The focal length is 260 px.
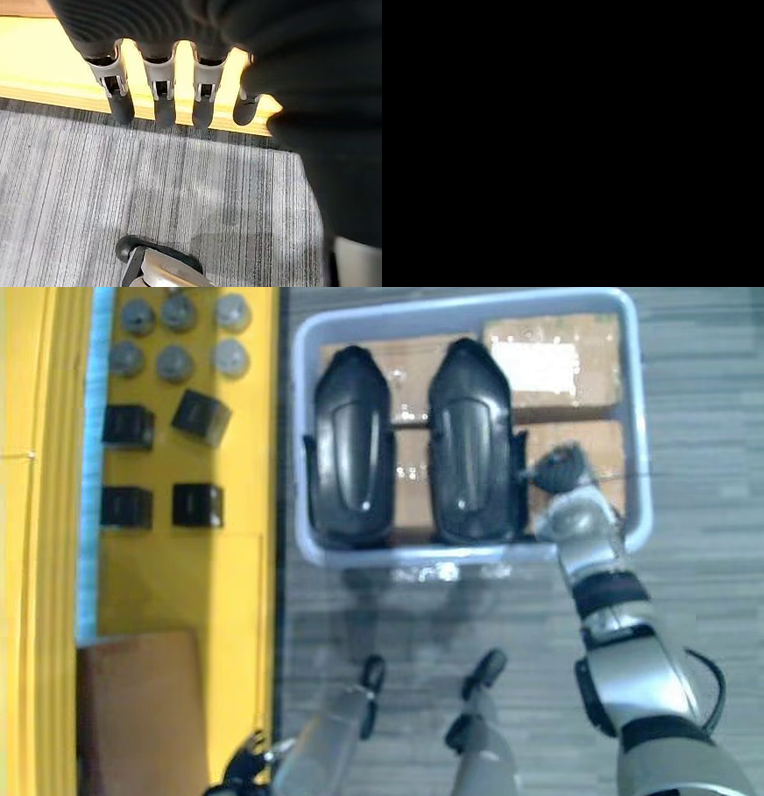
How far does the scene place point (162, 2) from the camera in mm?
69

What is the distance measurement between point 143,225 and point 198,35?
55.1 cm

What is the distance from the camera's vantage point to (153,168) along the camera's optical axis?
2.017 feet

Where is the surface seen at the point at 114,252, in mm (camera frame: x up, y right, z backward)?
(-242, -169, -559)

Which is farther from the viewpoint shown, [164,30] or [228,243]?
[228,243]

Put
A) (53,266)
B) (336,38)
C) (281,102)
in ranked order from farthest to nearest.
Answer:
(53,266), (281,102), (336,38)

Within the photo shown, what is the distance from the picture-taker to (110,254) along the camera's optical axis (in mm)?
559

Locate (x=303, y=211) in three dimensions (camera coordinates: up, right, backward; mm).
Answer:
(-151, 251, -590)

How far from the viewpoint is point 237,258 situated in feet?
1.837

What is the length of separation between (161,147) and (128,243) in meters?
0.228

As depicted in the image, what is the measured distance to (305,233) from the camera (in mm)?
576

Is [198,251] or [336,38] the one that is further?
[198,251]

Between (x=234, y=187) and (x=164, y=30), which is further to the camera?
(x=234, y=187)

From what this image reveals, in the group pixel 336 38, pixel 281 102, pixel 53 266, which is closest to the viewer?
pixel 336 38

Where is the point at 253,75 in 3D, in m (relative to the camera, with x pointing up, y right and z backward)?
(0.016, 0.015, -0.068)

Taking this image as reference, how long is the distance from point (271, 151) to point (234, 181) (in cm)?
11.2

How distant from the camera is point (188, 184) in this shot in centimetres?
60.8

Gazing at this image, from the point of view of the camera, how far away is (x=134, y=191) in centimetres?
60.1

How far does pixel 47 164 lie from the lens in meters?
0.613

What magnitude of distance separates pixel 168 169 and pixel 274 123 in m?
0.551

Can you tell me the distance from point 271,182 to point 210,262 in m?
0.228

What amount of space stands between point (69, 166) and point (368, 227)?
0.643 metres

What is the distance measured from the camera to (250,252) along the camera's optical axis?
0.567 m
